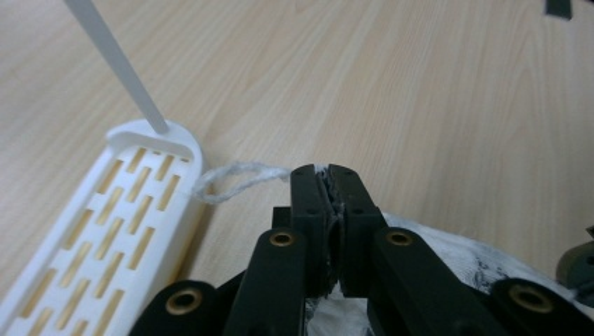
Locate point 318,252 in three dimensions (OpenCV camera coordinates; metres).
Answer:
(0.005, 0.022, 0.077)

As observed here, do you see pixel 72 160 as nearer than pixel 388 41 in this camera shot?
Yes

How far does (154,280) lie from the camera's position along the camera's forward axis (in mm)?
136

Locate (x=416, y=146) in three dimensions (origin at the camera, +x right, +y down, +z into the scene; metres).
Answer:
(0.079, -0.014, 0.200)

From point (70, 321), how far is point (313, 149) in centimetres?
15.1

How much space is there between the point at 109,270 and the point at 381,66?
21.9cm

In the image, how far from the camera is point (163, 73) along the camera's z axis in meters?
0.224

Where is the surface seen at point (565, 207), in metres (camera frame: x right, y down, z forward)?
(0.162, 0.024, 0.182)

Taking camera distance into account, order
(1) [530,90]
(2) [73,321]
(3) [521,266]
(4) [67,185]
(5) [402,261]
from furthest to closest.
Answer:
1. (1) [530,90]
2. (4) [67,185]
3. (2) [73,321]
4. (3) [521,266]
5. (5) [402,261]

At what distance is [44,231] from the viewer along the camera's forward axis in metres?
0.165

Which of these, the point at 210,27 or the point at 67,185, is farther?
the point at 210,27

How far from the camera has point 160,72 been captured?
22.4 cm

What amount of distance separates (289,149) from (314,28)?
0.119 m

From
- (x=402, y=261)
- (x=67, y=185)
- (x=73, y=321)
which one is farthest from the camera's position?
(x=67, y=185)

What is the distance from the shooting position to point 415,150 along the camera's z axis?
0.650 feet

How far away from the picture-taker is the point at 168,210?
150 millimetres

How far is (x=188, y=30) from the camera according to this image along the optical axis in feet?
0.809

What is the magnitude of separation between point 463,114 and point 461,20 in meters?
0.106

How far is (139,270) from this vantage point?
0.447 feet

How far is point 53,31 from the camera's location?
0.241 metres

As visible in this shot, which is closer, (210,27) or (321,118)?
(321,118)

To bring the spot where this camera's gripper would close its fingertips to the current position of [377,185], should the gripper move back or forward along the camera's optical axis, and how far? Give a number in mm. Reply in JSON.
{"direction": "forward", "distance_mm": 72}

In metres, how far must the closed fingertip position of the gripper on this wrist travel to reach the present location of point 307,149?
0.085

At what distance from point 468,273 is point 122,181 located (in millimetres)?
169

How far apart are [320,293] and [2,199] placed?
0.650 feet

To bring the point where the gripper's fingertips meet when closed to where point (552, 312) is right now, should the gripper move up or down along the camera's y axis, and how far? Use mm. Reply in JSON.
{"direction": "down", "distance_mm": 17}

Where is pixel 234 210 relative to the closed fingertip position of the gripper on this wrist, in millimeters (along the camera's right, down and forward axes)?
(-46, 17, 62)
